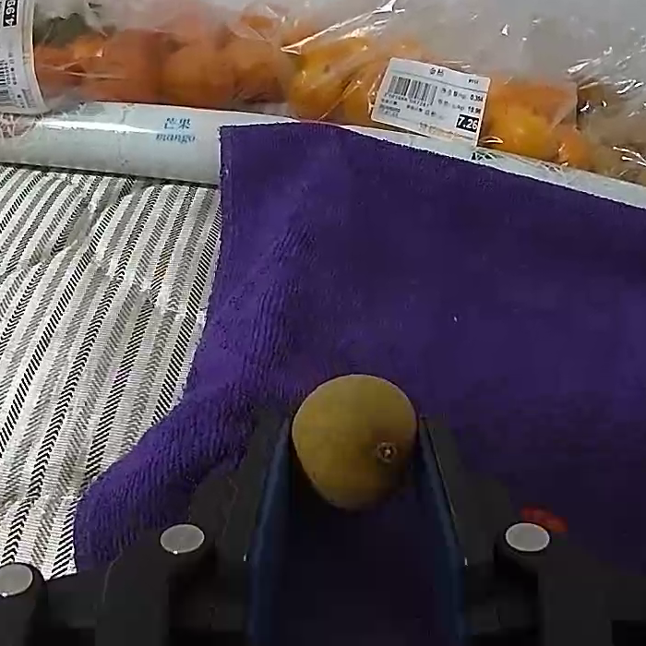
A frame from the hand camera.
With pixel x increasing to the right, is the purple towel at (x=453, y=245)'s x-coordinate minus the image centre's x negative or positive? -> Positive
Viewed in portrait after a clockwise quarter-turn, does the purple towel at (x=453, y=245) lie toward the top or bottom? -> Bottom
